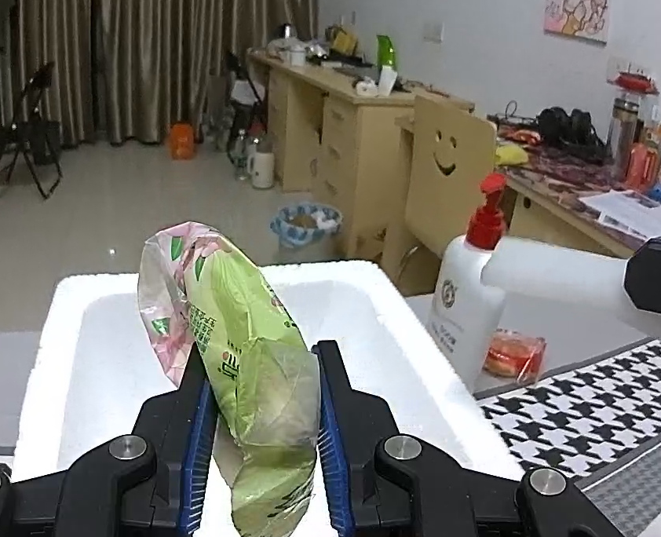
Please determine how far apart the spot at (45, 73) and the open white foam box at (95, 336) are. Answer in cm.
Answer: roughly 265.4 cm
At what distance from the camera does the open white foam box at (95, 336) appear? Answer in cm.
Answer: roughly 20.8 cm
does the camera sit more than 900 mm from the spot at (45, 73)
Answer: yes
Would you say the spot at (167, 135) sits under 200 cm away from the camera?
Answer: no
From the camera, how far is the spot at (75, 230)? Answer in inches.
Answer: roughly 83.1 in
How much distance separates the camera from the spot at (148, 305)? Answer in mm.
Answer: roughly 128 mm
